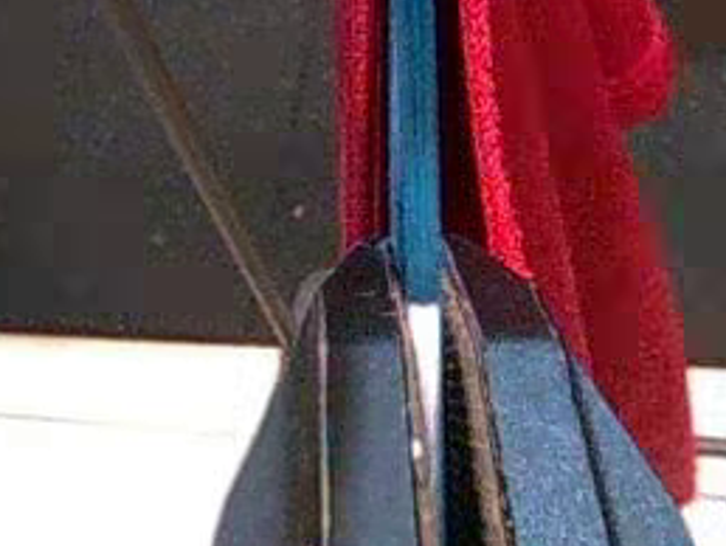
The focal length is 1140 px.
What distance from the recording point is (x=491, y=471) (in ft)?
0.253

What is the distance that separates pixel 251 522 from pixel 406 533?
11 millimetres

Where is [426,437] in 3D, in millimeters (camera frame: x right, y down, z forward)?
(4, 11, 79)

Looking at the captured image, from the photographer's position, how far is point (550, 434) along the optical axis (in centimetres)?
8.0

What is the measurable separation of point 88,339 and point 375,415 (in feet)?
3.300

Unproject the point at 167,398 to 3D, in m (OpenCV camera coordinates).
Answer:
(-0.172, 0.107, 1.012)

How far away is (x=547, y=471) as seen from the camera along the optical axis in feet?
0.253

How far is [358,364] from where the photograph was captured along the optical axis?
83 millimetres

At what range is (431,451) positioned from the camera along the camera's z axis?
7.9cm

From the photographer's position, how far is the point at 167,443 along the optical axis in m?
0.990

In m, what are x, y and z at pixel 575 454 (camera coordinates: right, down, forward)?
(0.014, 0.012, 0.079)

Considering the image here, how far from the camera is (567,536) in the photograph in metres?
0.074

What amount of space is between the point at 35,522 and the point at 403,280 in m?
0.950

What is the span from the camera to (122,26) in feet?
1.771

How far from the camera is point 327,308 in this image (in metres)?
0.088
